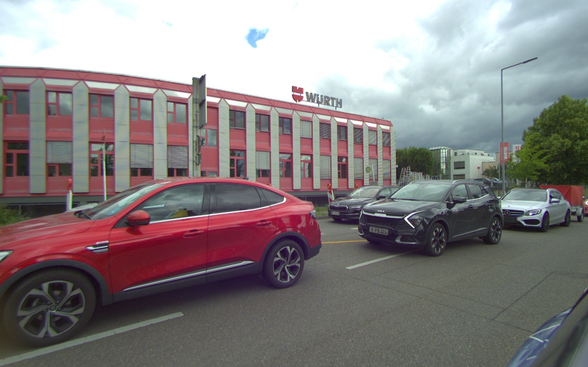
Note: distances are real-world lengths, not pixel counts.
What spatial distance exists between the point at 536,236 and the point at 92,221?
1103 cm

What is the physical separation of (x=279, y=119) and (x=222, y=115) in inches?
313

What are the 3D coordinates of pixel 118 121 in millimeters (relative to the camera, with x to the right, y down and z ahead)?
(-10577, -3613, 18691)

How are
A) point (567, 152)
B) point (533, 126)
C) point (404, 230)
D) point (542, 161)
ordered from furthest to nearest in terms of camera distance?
point (533, 126) → point (567, 152) → point (542, 161) → point (404, 230)

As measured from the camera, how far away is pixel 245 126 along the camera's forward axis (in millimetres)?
23264

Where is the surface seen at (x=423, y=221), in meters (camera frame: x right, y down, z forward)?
(2.67, 0.74, 6.52)

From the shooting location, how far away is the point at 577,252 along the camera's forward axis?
23.4 feet

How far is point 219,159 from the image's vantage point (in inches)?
863

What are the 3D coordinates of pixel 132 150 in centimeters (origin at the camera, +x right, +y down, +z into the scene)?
(-991, -196, 1906)

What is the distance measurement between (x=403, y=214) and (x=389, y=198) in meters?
1.14

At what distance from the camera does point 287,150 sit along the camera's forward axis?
83.3 feet

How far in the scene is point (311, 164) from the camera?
26863 millimetres

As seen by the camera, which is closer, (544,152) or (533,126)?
(544,152)

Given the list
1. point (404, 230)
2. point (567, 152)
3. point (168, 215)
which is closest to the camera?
point (168, 215)

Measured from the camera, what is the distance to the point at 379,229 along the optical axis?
6992mm

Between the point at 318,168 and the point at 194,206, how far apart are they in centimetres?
2348

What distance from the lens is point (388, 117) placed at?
3374cm

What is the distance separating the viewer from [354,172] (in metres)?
29.8

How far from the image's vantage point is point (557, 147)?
32518mm

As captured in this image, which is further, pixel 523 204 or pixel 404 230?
pixel 523 204

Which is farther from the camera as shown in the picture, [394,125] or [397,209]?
[394,125]

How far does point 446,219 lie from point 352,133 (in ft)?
77.4

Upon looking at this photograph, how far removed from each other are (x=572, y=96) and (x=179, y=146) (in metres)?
40.7
